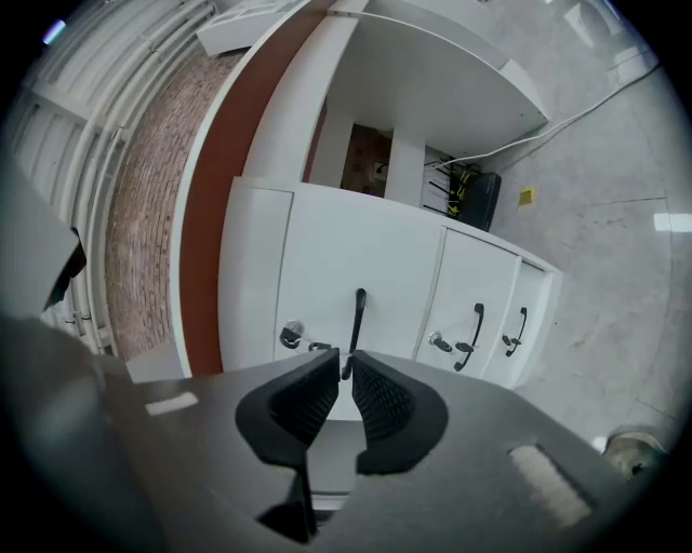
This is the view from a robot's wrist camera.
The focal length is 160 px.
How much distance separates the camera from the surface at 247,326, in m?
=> 0.169
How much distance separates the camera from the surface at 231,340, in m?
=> 0.162
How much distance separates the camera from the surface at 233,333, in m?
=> 0.163
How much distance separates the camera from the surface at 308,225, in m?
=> 0.171
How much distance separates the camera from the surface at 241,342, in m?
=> 0.168
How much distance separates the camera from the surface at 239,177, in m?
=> 0.155
